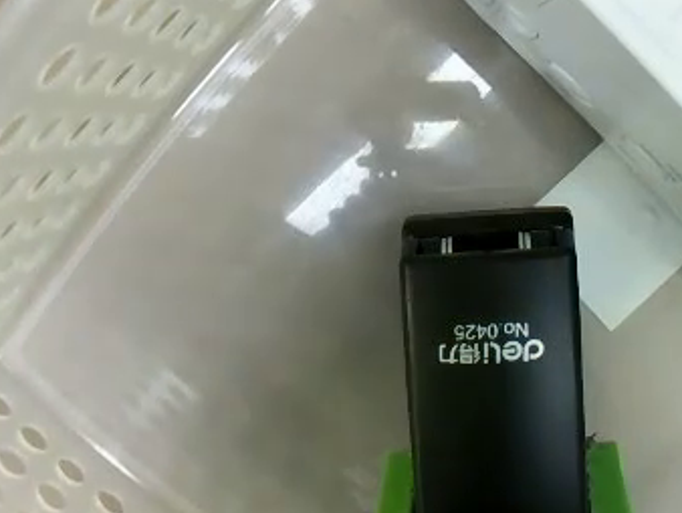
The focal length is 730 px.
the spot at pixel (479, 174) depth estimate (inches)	6
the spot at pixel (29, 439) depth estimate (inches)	6
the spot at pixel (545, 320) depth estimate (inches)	4
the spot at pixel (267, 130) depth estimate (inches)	6
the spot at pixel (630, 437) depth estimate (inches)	7
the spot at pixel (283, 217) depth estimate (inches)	6
